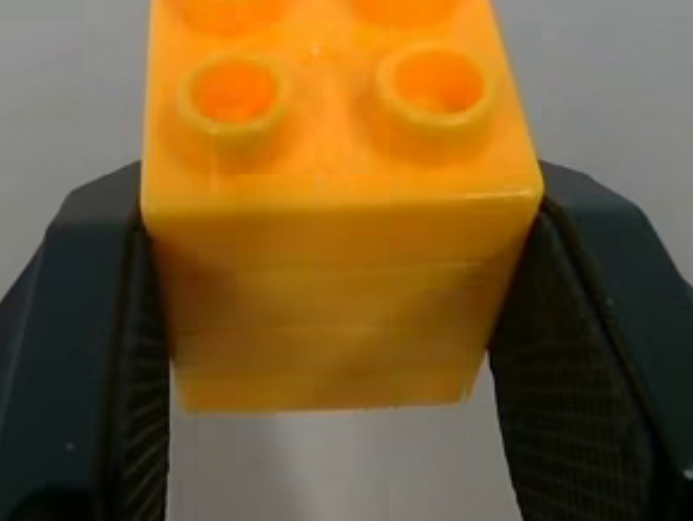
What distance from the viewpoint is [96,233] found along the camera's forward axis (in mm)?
73

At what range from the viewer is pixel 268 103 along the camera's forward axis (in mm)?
79

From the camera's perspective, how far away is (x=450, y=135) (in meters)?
0.08

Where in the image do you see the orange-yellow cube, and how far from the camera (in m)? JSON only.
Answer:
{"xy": [335, 161], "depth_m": 0.077}

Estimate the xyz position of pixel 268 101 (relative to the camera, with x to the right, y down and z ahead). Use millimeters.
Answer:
(-7, -13, 79)

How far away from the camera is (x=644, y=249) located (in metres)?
0.07

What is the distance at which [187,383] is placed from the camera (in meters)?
0.10

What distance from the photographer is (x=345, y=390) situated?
0.10 m

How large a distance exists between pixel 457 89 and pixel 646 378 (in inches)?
1.13

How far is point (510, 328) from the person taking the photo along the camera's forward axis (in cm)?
8.8

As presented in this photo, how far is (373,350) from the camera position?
0.09 meters

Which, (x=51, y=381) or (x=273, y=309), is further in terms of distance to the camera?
(x=273, y=309)

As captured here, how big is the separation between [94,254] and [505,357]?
39mm

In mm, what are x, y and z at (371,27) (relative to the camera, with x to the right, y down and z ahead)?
(2, -21, 85)
